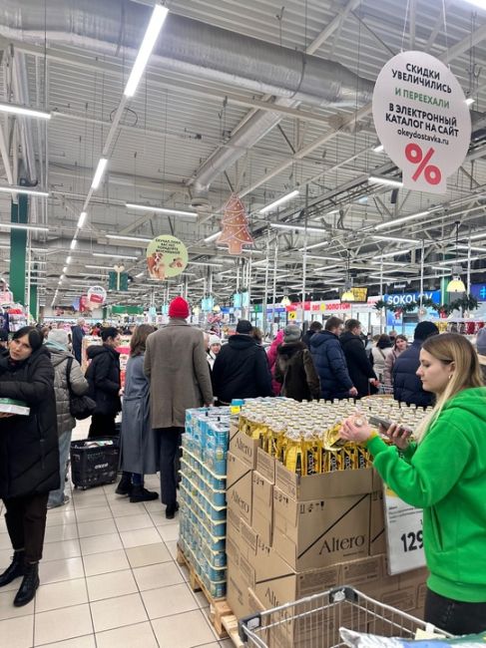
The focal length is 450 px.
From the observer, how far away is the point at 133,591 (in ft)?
9.62

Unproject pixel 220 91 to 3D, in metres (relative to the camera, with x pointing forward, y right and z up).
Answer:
(6.61, -0.34, 3.43)

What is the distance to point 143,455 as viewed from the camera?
4.36 metres

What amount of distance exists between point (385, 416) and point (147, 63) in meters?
4.12

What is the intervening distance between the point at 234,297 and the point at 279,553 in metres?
14.2

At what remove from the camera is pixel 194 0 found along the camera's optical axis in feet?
17.6

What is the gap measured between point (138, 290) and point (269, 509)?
33.5m

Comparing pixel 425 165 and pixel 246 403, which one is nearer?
pixel 246 403

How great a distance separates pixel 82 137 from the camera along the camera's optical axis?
928 centimetres

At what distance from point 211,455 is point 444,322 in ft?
21.0

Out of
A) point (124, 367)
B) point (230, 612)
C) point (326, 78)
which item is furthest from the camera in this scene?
point (124, 367)

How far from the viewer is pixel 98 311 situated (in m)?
43.2

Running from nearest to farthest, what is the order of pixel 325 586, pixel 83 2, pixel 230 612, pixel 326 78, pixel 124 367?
pixel 325 586 < pixel 230 612 < pixel 83 2 < pixel 326 78 < pixel 124 367

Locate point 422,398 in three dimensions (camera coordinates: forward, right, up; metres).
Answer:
(4.27, 1.71, -0.71)

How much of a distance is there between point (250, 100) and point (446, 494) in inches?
245

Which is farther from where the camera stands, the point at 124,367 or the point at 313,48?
the point at 124,367

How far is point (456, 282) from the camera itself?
37.1 feet

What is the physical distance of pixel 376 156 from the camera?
33.0 ft

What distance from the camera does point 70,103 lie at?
7836 mm

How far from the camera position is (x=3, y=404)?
8.52 feet

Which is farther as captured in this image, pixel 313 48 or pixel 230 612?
pixel 313 48

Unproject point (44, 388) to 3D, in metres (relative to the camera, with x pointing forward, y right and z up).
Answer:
(2.76, -1.22, -0.40)

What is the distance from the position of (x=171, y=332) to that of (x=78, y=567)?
1.90m
